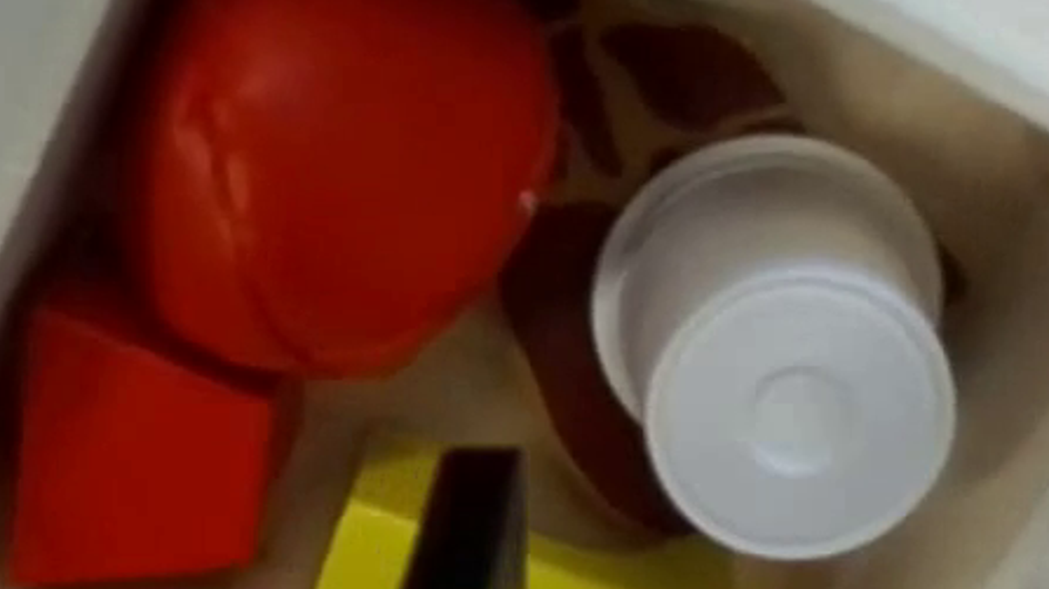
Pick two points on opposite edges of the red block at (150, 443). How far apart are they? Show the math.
Physical size ≈ 3.4 cm
Edge pixels: (14, 433), (281, 454)
Size in pixels = √((281 − 14)² + (454 − 433)²) = 268 px
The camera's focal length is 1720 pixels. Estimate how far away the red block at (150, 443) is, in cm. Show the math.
Distance = focal length × physical size ÷ size in pixels = 1720 × 3.4 ÷ 268 = 21.8 cm
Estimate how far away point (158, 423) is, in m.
0.226
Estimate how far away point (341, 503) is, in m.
0.256
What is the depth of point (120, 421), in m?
0.225
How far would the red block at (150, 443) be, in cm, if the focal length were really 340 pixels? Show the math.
Distance = focal length × physical size ÷ size in pixels = 340 × 3.4 ÷ 268 = 4.3 cm
